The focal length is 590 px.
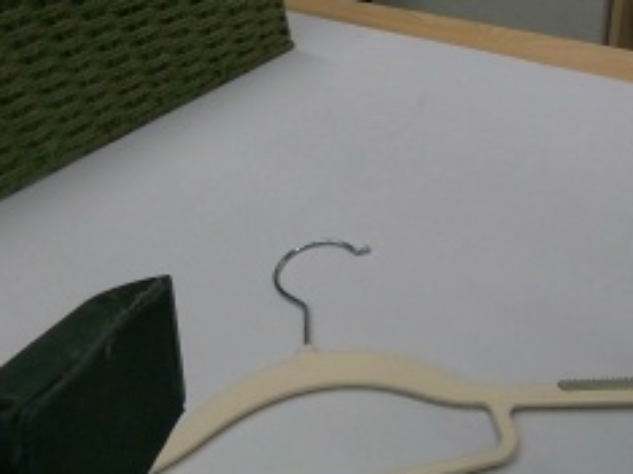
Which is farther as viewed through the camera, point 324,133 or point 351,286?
point 324,133

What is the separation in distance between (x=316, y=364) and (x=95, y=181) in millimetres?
243

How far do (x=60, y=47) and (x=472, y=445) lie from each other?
37.0 cm

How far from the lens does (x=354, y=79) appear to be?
481mm

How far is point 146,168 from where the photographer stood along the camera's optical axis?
430 millimetres

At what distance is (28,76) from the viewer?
414 millimetres

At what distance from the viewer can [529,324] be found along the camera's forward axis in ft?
0.831

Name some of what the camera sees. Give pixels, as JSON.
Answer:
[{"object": "hanger", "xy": [364, 383]}]

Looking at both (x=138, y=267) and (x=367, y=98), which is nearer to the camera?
(x=138, y=267)

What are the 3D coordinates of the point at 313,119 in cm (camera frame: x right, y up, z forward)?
(-0.1, 8.6, 44.0)

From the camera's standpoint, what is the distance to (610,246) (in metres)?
0.279

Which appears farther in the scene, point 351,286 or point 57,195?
point 57,195

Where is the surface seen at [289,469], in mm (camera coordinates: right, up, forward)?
(-10, -90, 225)

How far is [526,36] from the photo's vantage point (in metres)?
0.531

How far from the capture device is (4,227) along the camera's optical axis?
40.4 centimetres

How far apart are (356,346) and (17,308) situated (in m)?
0.192

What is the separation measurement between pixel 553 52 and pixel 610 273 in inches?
11.71

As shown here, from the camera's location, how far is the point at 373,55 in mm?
512
